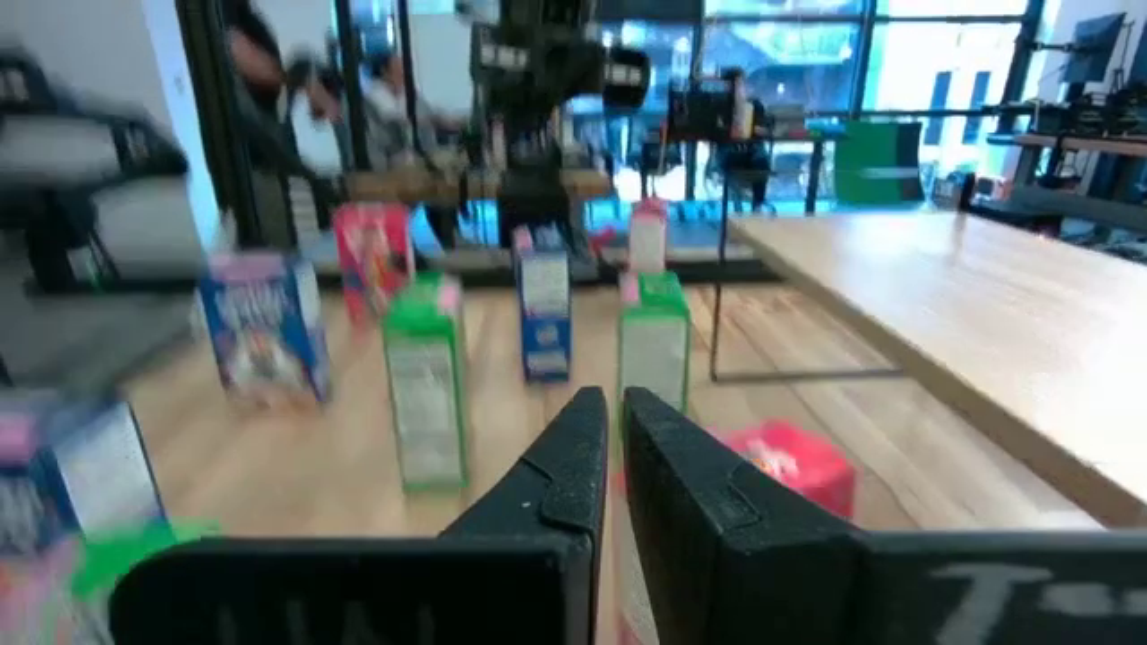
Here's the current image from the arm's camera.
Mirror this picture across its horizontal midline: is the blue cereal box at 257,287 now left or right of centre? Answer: left
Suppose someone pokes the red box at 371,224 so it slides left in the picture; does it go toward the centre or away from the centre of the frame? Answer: away from the centre
